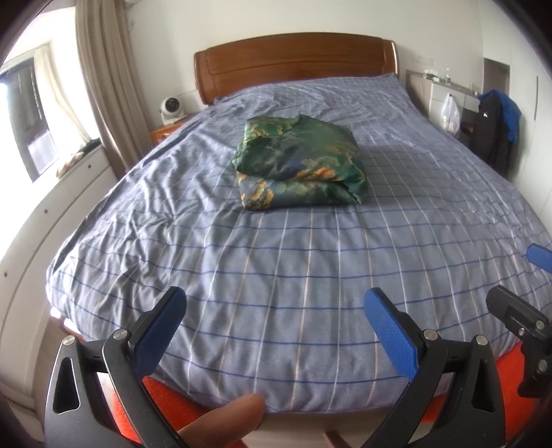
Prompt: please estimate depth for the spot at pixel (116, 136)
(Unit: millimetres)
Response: 1441 mm.

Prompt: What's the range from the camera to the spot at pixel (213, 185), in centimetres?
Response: 52.7 cm.

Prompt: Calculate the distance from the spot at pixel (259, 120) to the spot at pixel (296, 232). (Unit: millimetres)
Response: 285 mm.

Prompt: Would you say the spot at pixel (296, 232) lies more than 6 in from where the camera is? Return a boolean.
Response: True

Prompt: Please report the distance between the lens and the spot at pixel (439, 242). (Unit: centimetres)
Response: 30.2 cm.

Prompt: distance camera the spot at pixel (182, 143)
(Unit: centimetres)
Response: 78.5 cm.

